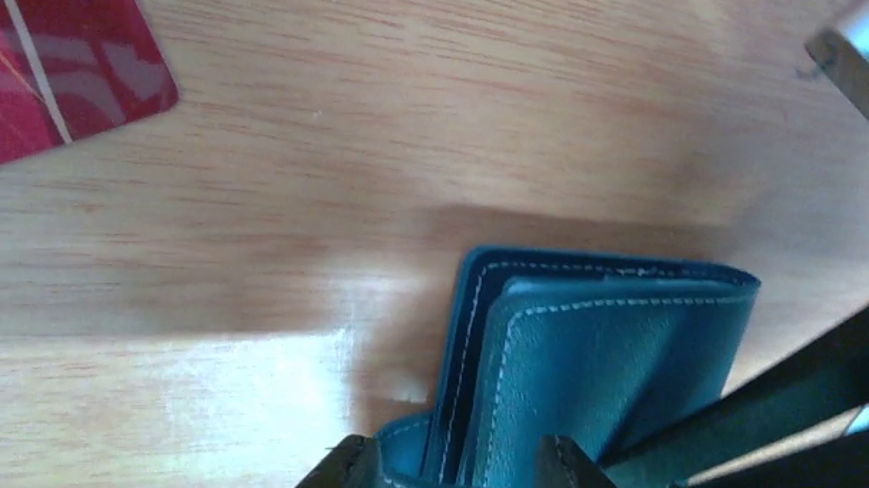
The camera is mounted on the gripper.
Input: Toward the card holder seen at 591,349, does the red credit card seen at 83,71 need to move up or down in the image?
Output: down
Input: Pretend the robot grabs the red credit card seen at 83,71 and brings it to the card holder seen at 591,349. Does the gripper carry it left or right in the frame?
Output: right
